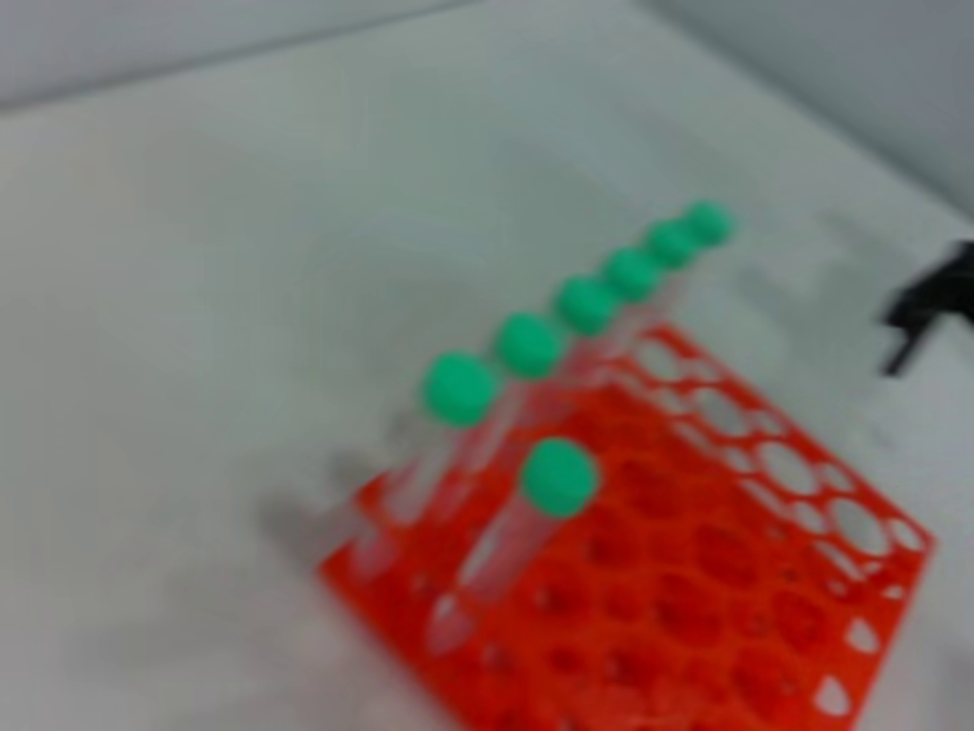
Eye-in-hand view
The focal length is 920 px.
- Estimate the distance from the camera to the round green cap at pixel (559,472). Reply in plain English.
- Depth: 256mm.
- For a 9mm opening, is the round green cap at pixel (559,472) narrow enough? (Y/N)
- N
